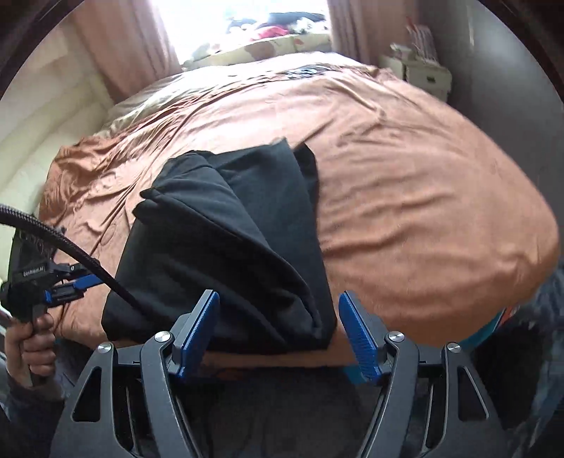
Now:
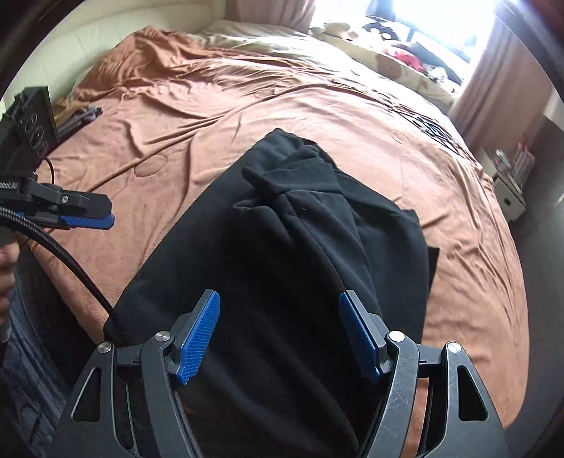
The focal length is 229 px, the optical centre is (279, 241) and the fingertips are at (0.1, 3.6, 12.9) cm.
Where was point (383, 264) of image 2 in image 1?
[256, 186]
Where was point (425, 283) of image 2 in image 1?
[298, 177]
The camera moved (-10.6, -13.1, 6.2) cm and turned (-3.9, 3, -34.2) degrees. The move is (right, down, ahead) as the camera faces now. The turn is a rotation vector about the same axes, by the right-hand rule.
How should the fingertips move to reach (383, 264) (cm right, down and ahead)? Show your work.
Same point in image 1: (256, 186)
Lens distortion: small
Without the rotation = (256, 186) rotated by (3.9, -3, 34.2) degrees = (284, 163)
Shift in y = 163 − 264 = -101 px
Pixels from centre = 163 − 241 = -78 px
Depth = (focal length × move down − pixels from centre × move ahead) ÷ shift = (229 × (-13.1) − (-78) × 6.2) ÷ (-101) = (-2999.9 − (-483.6)) ÷ (-101) = -2516.3 ÷ (-101) = 24.9 cm
Right of the camera ≈ 12.3 cm
Down from the camera ≈ 2.6 cm
From the fingertips = (right, down, depth) − fingertips = (12.3, 2.6, 24.9) − (0.1, 3.6, 12.9) = (12.2, -1.0, 12.0) cm
Between the fingers? no
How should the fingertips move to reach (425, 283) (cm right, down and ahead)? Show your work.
Same point in image 1: (298, 177)
Lens distortion: too large to triangulate
Depth ≈ 23.3 cm
Right of the camera ≈ 17.7 cm
Down from the camera ≈ 5.1 cm
From the fingertips = (right, down, depth) − fingertips = (17.7, 5.1, 23.3) − (0.1, 3.6, 12.9) = (17.6, 1.5, 10.4) cm
Between the fingers? no
